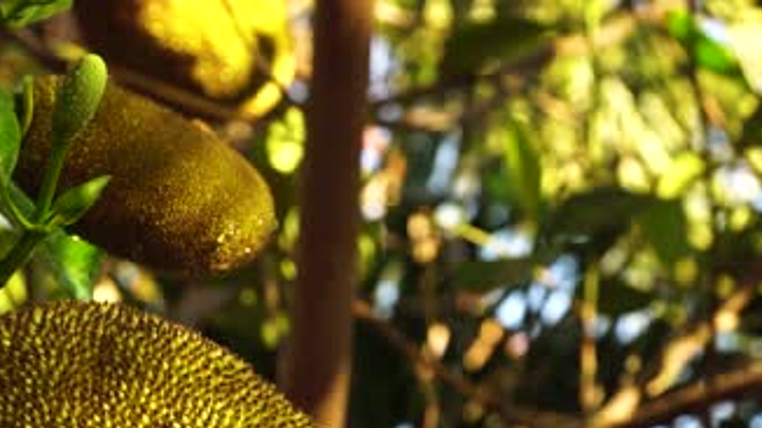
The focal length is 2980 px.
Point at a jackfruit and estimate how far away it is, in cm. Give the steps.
Position in the image: (155, 185)
Edges: (33, 118), (265, 242)
Span in pixels = √((265 - 33)² + (242 - 118)²) = 263 px
Real span ≈ 18.3 cm
Distance from the camera = focal length × real span / span in pixels = 2980 × 18.3 / 263 = 207.4 cm
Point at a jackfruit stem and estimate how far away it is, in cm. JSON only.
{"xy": [5, 265], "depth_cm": 186.6}
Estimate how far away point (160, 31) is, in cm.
261.1
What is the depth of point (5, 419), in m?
1.771
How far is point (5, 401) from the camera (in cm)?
178.2
